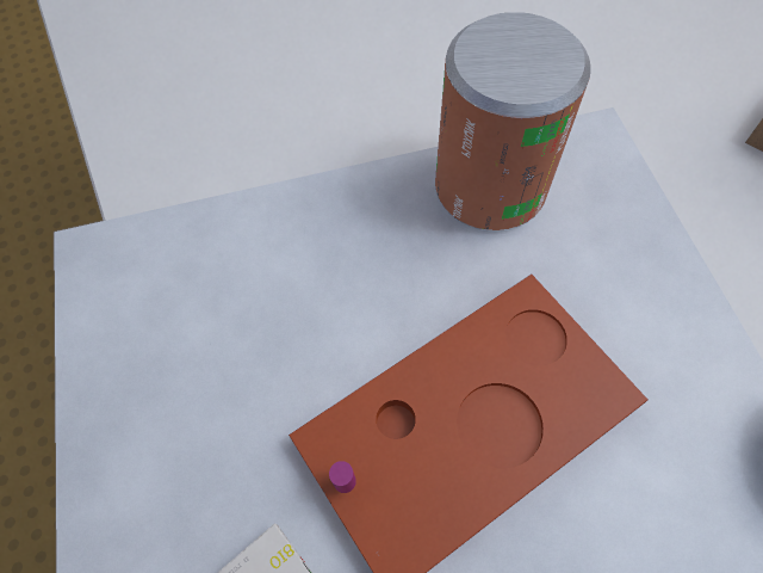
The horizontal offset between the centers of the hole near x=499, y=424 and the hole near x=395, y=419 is 0.055 m.
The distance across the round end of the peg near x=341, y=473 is 0.011 m.
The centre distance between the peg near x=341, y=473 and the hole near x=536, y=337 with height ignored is 0.131 m.
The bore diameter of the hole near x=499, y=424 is 0.045 m.
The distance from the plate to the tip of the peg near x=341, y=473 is 0.021 m.
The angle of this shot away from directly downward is 28 degrees.
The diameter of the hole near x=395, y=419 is 0.021 m.
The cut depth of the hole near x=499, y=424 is 0.004 m.
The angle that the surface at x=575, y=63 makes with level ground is 0 degrees.
